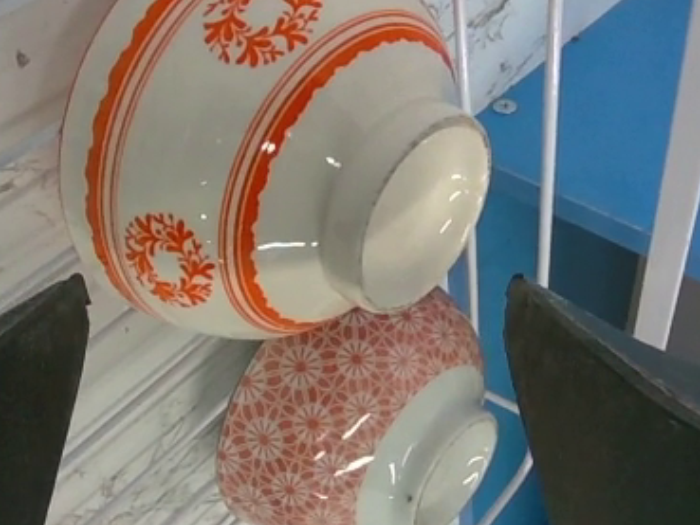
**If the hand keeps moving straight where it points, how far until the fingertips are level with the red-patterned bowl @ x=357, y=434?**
1.1cm.

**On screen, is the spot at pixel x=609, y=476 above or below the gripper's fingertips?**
Below.

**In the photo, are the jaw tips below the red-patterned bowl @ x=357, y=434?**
No.

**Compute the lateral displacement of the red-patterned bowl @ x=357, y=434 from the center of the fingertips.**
1.9cm right.

